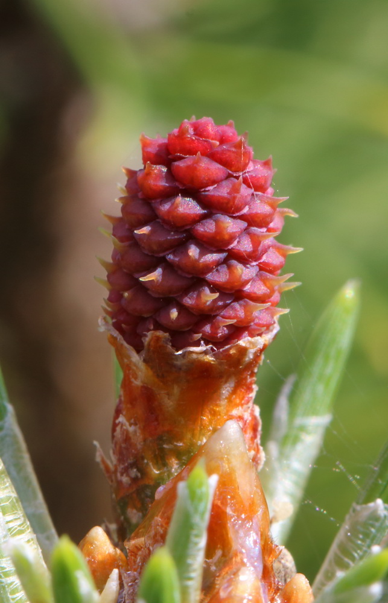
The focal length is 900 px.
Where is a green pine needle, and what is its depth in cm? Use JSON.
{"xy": [310, 406], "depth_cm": 3.8}
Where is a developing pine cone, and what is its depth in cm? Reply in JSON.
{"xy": [197, 242], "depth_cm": 3.1}
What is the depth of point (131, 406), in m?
0.033
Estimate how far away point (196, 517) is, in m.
0.025
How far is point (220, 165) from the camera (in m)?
0.031
